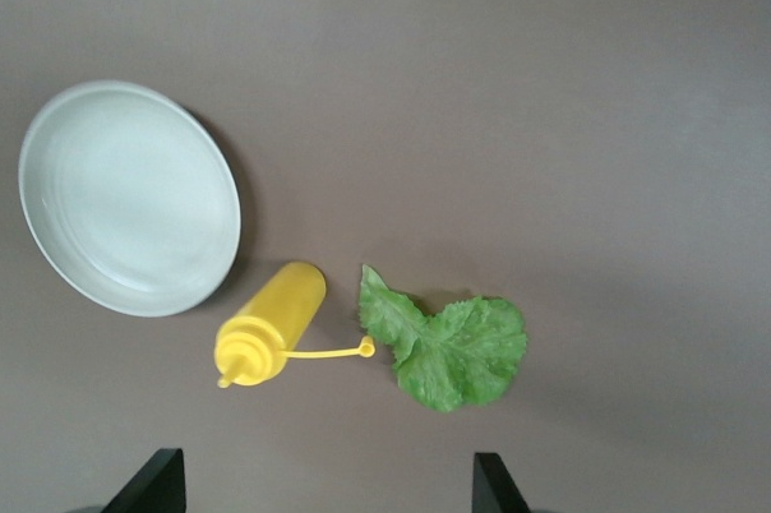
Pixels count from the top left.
In this shot, the vertical image direction of the cream-white plate @ x=128, y=193 with respect to the leaf is up.
With respect to the leaf, the cream-white plate @ x=128, y=193 is positioned to the left in the frame.
